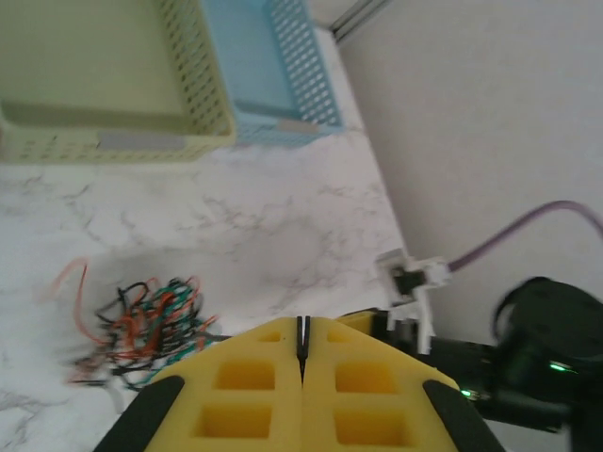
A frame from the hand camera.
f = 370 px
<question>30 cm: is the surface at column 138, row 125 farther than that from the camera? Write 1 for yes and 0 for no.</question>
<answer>1</answer>
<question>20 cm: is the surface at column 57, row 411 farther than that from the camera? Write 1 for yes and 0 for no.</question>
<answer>1</answer>
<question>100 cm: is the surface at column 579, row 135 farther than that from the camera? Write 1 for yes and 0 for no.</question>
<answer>0</answer>
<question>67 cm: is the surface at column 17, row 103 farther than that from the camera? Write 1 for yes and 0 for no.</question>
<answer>0</answer>
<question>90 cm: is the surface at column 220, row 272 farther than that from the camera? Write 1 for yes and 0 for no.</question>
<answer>0</answer>
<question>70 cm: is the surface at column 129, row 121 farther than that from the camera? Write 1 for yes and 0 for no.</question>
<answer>0</answer>
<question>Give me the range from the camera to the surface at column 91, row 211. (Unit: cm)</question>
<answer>35.8 cm</answer>
